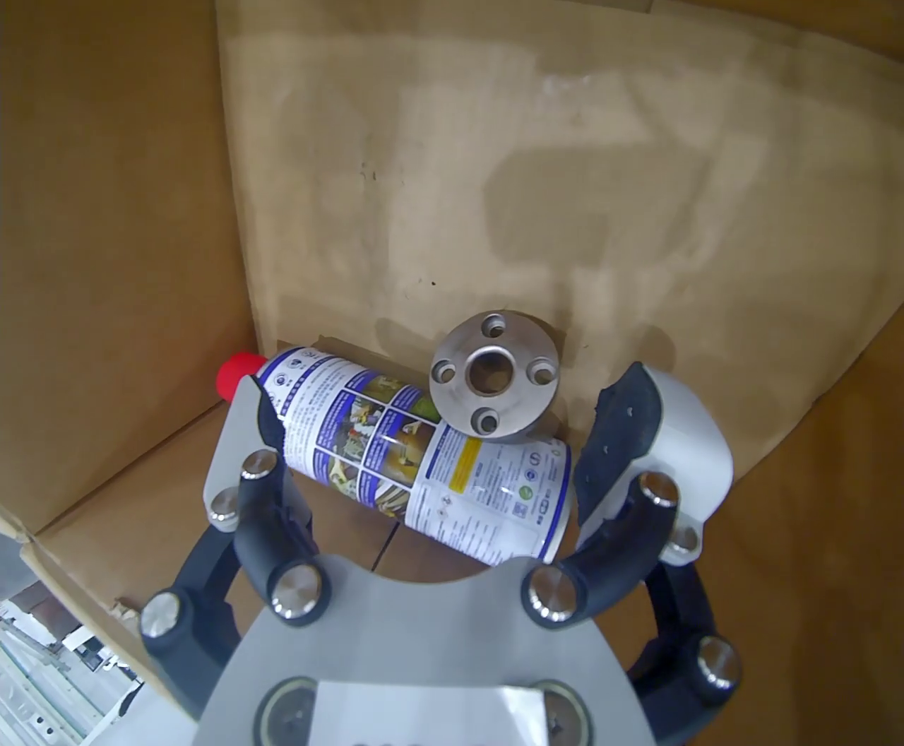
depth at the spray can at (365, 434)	14.8 cm
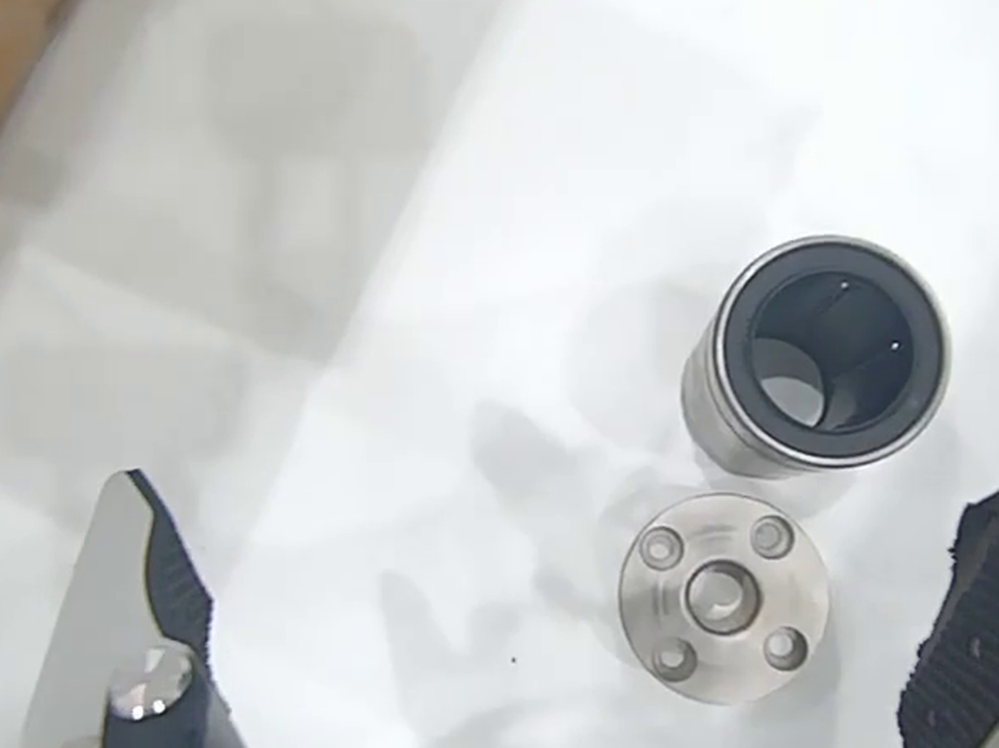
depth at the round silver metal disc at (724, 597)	22.6 cm
